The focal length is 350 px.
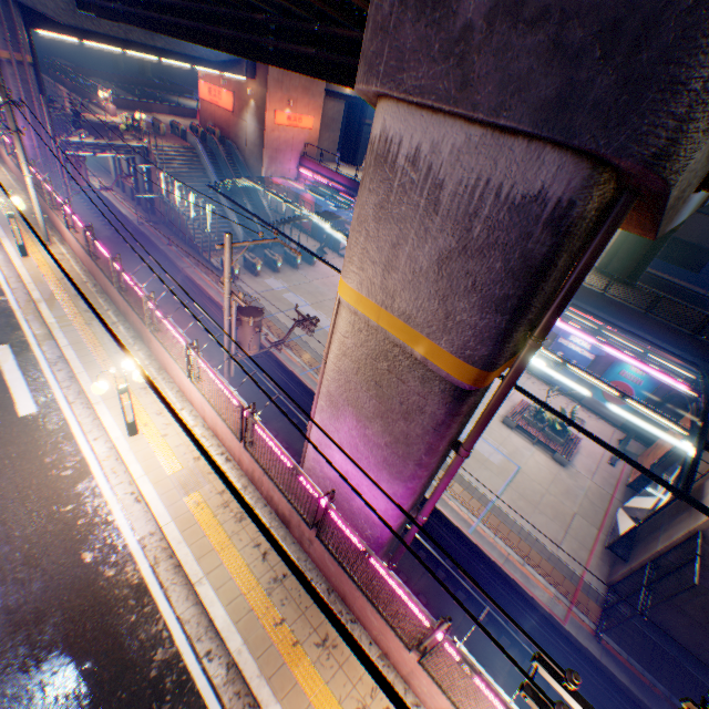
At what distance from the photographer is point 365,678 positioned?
614 cm

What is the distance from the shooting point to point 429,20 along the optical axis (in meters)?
4.09

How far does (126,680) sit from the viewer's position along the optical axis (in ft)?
18.5

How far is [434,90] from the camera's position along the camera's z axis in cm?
429

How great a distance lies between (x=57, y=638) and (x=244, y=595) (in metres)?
2.95

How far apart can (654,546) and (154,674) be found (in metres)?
16.6

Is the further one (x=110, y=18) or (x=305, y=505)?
(x=110, y=18)

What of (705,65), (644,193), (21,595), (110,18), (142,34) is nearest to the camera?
(705,65)

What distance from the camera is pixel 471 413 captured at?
679 cm

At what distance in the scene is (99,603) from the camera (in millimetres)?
6312

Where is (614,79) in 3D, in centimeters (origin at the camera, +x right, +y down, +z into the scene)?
(233, -247, 319)

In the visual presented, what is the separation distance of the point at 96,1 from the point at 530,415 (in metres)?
32.5

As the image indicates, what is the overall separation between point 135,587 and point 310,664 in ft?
11.5

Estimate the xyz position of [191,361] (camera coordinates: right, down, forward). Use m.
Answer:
(-4.03, 0.18, 8.74)

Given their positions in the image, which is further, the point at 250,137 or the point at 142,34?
the point at 250,137

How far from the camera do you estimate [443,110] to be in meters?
4.29

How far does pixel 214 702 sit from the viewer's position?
5.66 meters

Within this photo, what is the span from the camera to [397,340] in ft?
19.9

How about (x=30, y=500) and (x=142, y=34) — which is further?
(x=142, y=34)

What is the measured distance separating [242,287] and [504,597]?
2478 cm

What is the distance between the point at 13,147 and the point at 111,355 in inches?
572

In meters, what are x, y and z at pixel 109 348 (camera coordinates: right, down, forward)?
(-7.57, -0.19, 10.93)

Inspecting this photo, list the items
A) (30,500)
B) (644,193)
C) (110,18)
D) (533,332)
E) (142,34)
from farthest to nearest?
1. (142,34)
2. (110,18)
3. (30,500)
4. (533,332)
5. (644,193)
